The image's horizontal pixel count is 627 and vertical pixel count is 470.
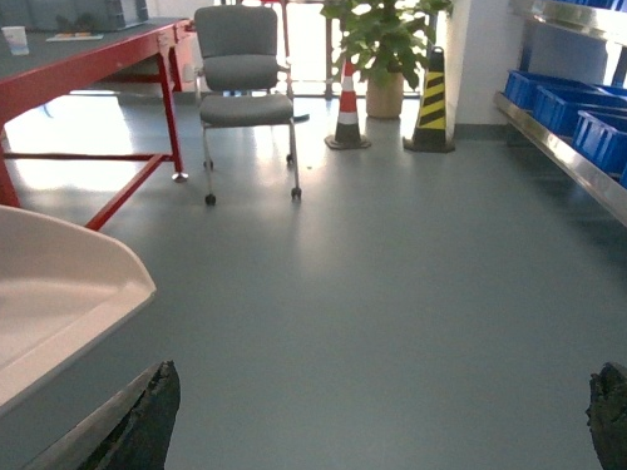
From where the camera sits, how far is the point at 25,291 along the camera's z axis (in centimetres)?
32.4

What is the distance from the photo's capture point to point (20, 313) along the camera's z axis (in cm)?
30.5

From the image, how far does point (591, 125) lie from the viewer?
2171 millimetres

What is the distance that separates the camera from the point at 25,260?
32.9cm

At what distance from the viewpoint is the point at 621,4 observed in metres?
2.00

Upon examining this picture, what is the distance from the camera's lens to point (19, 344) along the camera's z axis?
0.921 ft

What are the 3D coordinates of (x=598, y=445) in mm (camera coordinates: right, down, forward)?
(54, 40, 90)

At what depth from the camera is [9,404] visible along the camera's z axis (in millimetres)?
239

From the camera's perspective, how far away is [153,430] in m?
0.09

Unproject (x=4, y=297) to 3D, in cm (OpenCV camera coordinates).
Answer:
(-19.4, 4.0, 31.9)

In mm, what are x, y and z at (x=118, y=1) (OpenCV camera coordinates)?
(-921, -1104, 2478)

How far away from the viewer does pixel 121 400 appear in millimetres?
84

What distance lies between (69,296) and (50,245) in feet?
0.12

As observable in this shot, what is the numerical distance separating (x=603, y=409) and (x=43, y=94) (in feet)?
6.06
